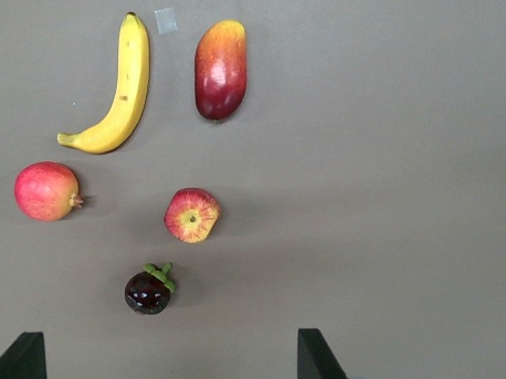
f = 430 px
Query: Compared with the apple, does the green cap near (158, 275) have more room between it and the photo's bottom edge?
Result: no
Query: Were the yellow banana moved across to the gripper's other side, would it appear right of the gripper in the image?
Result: yes
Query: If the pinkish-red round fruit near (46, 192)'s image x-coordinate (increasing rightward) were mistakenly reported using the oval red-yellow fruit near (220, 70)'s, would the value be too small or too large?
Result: too large
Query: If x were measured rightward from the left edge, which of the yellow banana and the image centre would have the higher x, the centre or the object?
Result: the centre
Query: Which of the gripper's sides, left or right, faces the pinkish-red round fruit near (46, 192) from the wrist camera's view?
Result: left
